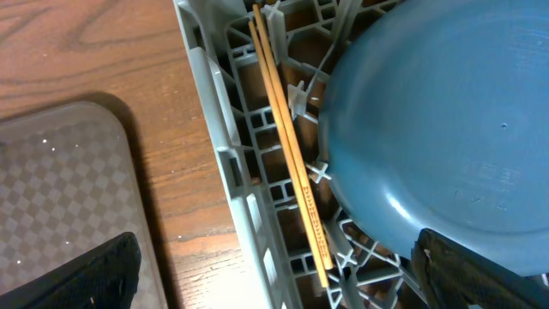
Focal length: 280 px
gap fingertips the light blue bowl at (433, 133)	12.1 cm
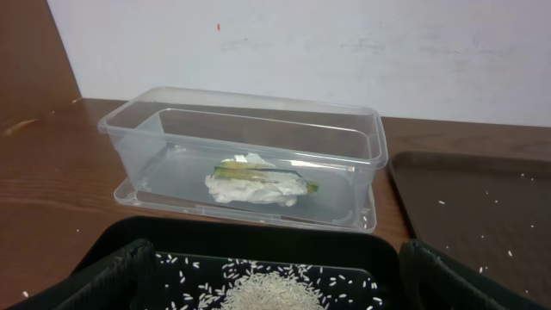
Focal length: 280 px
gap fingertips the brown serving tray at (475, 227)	33.1 cm
